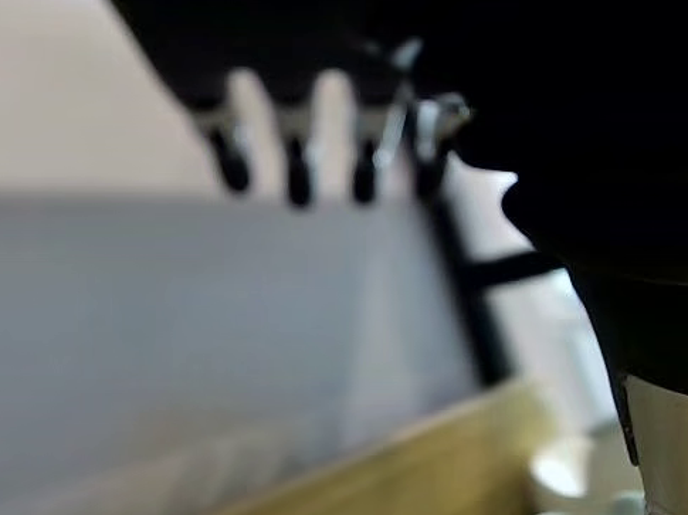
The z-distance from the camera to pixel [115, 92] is 18.4 centimetres.
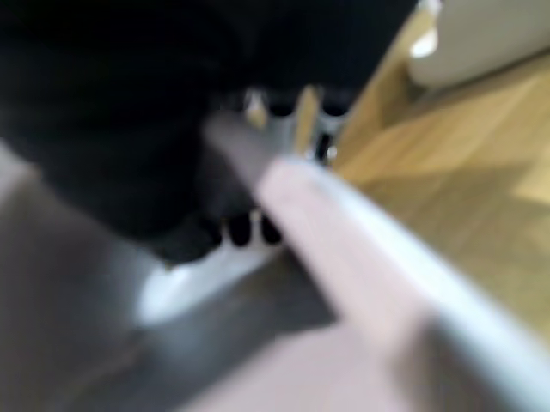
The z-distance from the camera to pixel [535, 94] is 11.5 centimetres.
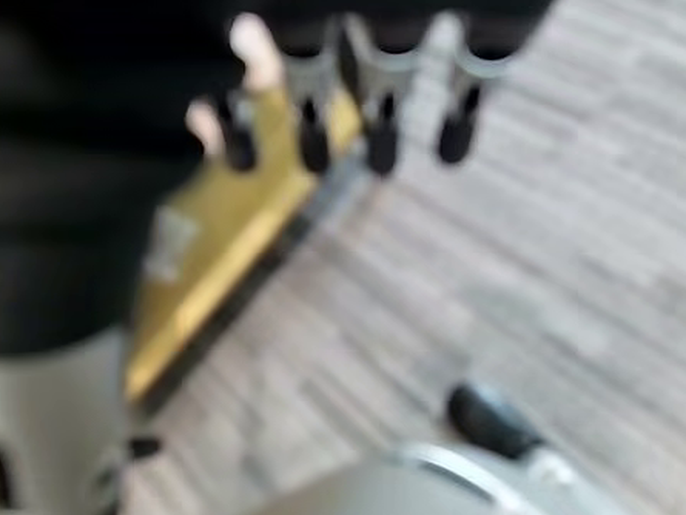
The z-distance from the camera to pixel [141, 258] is 7.1 centimetres.
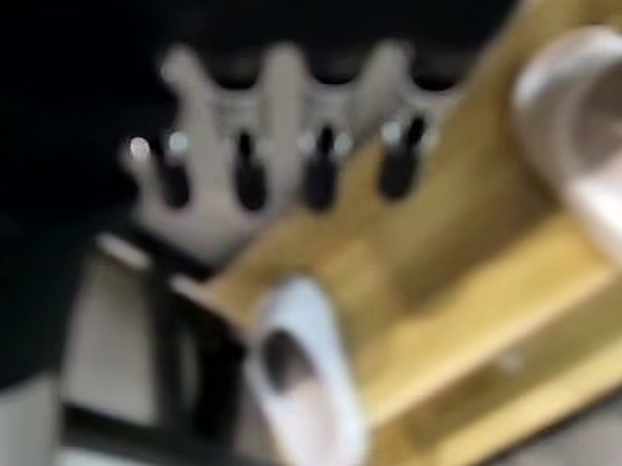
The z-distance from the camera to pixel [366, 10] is 6.4 centimetres.
